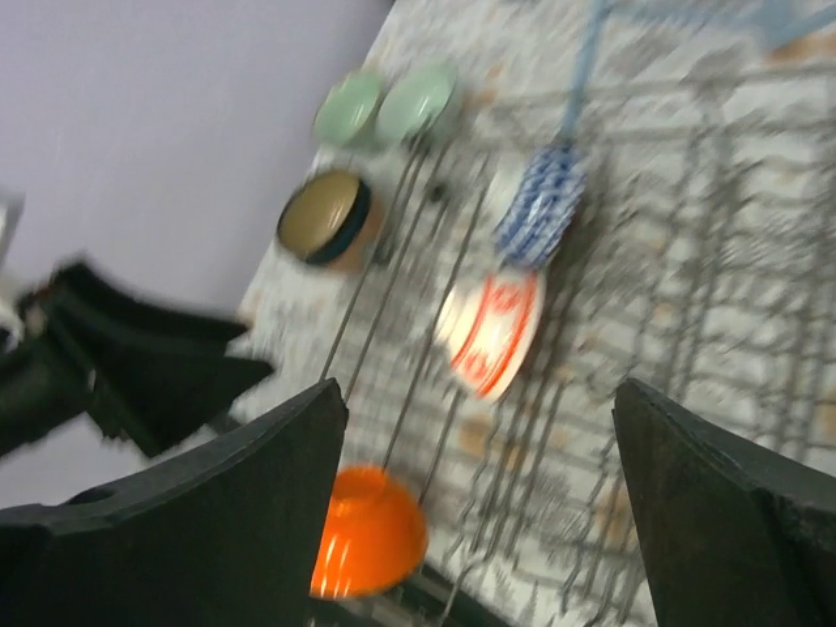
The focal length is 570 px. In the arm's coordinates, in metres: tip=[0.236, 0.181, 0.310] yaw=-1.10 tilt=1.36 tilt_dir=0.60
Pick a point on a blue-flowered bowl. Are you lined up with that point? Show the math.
Blue-flowered bowl: at (530, 227)
Where the gripper would land if lowered vertically: (730, 509)
Offset right in the image ≈ -0.092 m
Offset up in the image ≈ 0.210 m
Image right, in the arm's axes = (cos(yaw), sin(yaw)) = (cos(-1.10), sin(-1.10)) = (0.454, -0.891)
Image up, in the arm's axes = (-sin(yaw), cos(yaw)) = (0.891, 0.454)
Move = offset right × image right + offset up × image up = -0.092 × (0.454, -0.891) + 0.210 × (0.891, 0.454) = (0.145, 0.177) m
New position = tip + move = (0.236, 0.181) + (0.145, 0.177) = (0.381, 0.358) m
Distance to move = √(0.145² + 0.177²) = 0.229 m
Lined up (within 0.02 m)? 0.229 ≥ 0.02, so no
